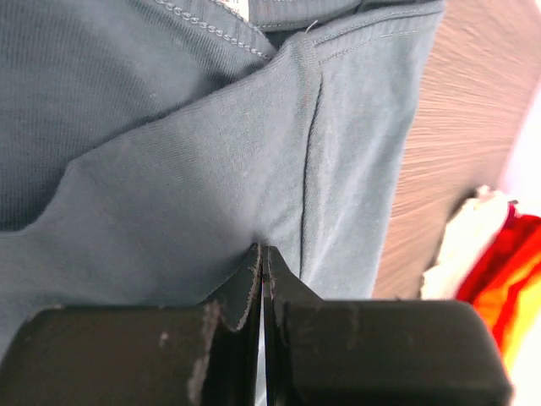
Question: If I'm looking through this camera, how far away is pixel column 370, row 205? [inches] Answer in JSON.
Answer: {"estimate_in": 7.8}

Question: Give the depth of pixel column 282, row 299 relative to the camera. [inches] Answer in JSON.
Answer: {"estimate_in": 3.2}

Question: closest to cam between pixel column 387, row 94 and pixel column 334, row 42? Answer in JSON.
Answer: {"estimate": "pixel column 334, row 42"}

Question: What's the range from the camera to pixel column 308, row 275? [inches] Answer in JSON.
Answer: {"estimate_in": 6.8}

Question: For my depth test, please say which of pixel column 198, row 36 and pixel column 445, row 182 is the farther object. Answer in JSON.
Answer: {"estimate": "pixel column 445, row 182"}

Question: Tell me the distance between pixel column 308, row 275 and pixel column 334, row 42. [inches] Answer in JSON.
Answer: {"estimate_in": 4.3}

